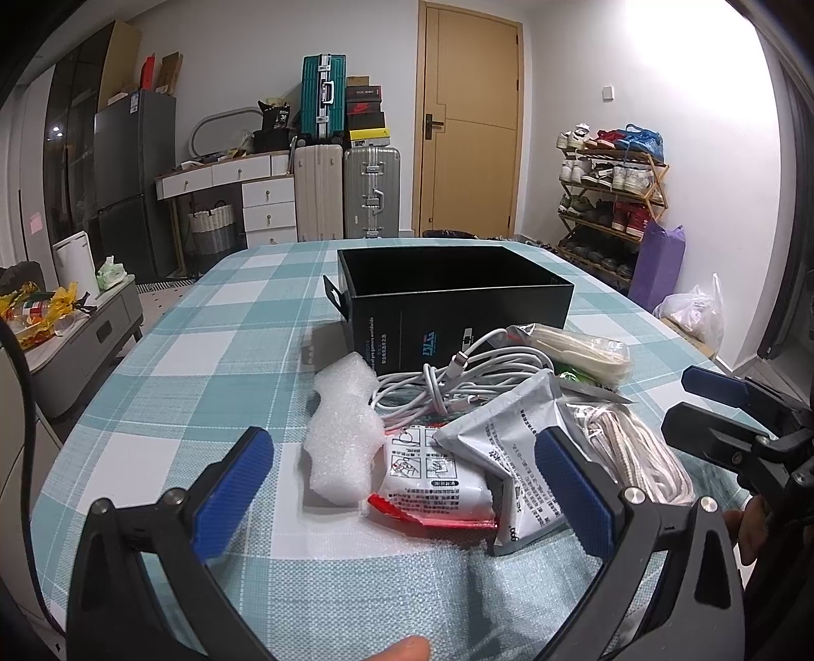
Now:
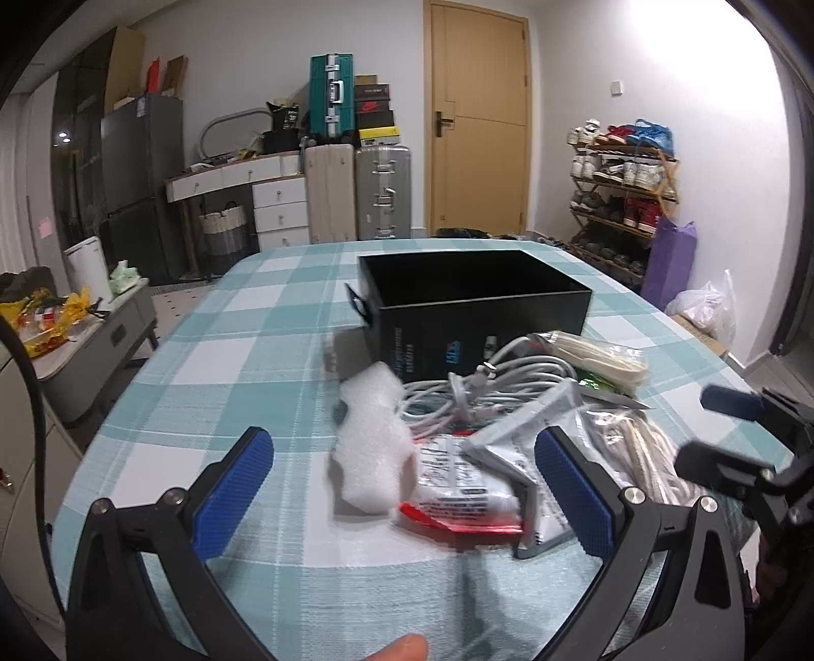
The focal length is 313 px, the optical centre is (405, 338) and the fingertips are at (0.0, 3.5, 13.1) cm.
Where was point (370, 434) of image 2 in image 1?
[340, 423]
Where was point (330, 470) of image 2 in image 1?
[301, 460]
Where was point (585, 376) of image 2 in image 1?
[565, 369]
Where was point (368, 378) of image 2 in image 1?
[341, 367]
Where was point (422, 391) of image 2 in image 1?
[396, 383]
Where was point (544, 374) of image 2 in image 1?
[520, 365]
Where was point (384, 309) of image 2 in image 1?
[356, 298]
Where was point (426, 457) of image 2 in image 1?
[397, 448]
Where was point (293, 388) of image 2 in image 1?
[269, 380]
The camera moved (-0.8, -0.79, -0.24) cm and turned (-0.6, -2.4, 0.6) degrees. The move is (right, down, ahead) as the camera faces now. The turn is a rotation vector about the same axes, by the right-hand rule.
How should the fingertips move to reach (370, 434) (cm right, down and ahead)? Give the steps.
Same point in image 1: (340, 423)
Lens distortion: too large to triangulate
Depth ≈ 15.7 cm
Right of the camera ≈ -1.8 cm
Down from the camera ≈ 5.0 cm
Offset = (right, down, depth) - fingertips = (-1.8, 5.0, 15.7) - (0.0, 3.5, 13.1) = (-1.8, 1.5, 2.6) cm
Would the fingertips close on that exact spot? no
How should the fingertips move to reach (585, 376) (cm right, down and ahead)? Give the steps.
Same point in image 1: (565, 369)
Lens distortion: too large to triangulate
Depth ≈ 18.3 cm
Right of the camera ≈ 12.0 cm
Down from the camera ≈ 2.5 cm
Offset = (right, down, depth) - fingertips = (12.0, 2.5, 18.3) - (0.0, 3.5, 13.1) = (12.0, -1.0, 5.2) cm
Would the fingertips close on that exact spot? no
